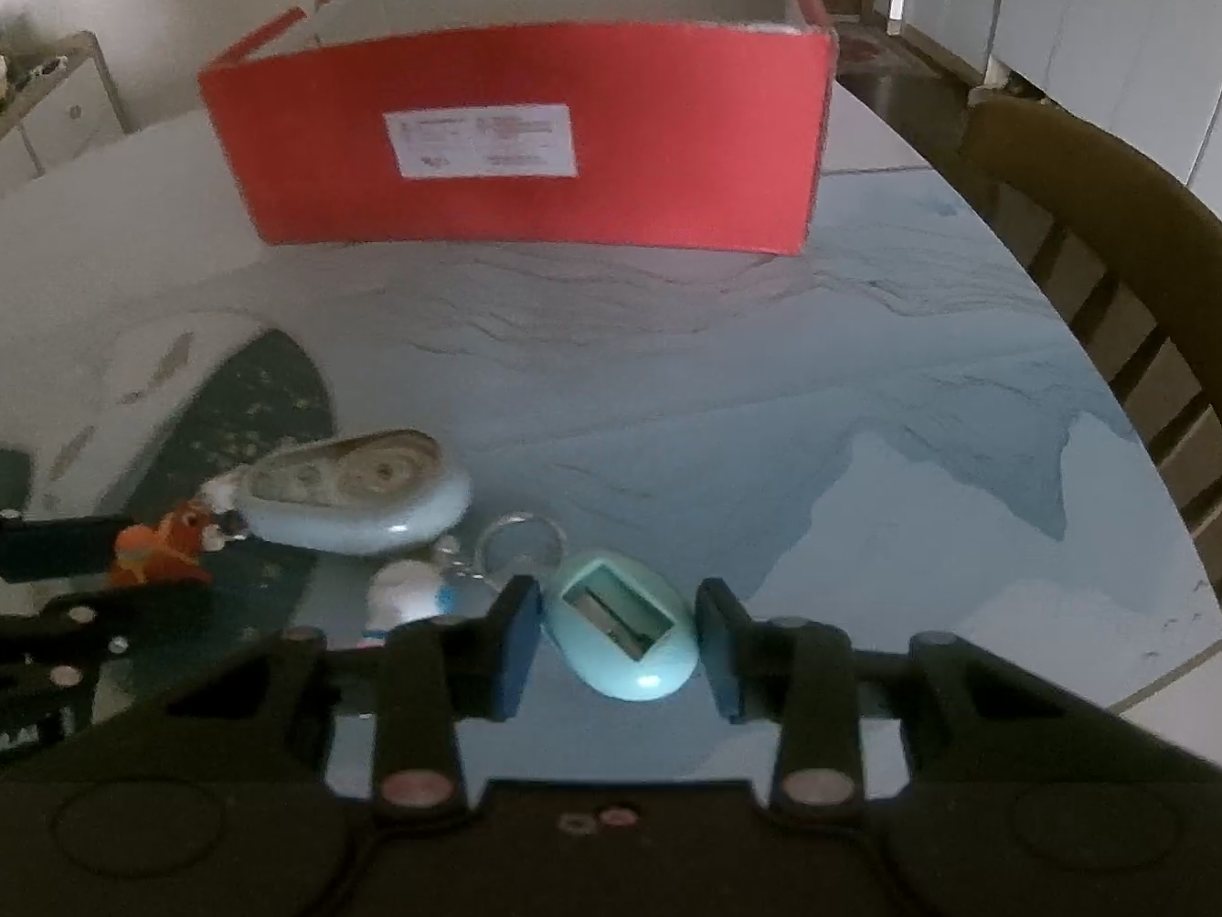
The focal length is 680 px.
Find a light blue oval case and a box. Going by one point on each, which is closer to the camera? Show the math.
Light blue oval case: pixel (617, 620), depth: about 14.4 cm
Box: pixel (521, 79), depth: about 22.5 cm
Depths: 14.4 < 22.5
Answer: light blue oval case
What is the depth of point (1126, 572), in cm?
18.0
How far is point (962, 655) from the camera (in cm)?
8.6
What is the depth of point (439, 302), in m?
0.274
